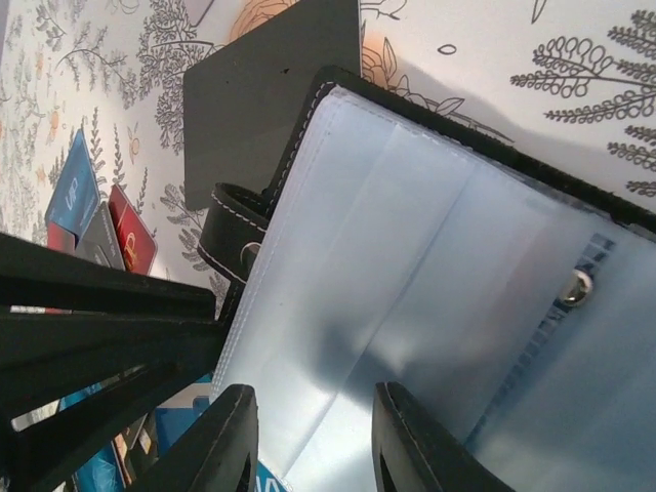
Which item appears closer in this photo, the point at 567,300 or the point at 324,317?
the point at 567,300

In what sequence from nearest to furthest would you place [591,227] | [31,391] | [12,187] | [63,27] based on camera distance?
[591,227], [31,391], [63,27], [12,187]

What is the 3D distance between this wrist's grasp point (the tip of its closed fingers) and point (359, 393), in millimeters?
10

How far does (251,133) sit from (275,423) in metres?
0.087

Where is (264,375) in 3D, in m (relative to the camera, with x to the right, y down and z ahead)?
(-0.017, 0.034, 0.115)

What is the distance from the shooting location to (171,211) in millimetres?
174

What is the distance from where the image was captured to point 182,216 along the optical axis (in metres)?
0.169

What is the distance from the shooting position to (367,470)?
0.101 meters

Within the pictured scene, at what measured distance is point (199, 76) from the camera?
16.0 cm

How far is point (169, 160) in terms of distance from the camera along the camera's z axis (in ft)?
0.578

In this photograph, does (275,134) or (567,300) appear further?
(275,134)

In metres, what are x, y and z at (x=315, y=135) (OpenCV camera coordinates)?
(-0.003, -0.025, 0.098)

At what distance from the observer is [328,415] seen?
0.342ft

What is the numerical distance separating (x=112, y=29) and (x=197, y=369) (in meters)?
0.182

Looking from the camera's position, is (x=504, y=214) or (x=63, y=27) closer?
(x=504, y=214)

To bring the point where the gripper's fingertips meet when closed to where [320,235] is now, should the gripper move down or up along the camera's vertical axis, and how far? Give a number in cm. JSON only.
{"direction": "up", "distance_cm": 3.7}

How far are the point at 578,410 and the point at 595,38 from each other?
2.47 inches

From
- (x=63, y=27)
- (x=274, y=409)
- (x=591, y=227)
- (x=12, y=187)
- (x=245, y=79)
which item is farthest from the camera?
(x=12, y=187)

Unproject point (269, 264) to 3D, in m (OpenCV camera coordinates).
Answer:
(-0.015, 0.005, 0.109)

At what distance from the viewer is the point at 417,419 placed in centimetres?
7.3

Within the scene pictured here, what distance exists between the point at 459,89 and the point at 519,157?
20mm

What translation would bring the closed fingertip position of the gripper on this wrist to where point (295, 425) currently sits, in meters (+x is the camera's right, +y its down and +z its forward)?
(-0.007, 0.011, 0.015)

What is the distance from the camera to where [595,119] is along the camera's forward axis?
77 millimetres

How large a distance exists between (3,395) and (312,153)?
84 millimetres

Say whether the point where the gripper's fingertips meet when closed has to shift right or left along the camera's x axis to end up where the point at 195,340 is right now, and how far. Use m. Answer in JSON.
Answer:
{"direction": "left", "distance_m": 0.036}

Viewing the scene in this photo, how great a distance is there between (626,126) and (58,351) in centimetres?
12.0

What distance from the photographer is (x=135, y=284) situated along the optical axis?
0.123 m
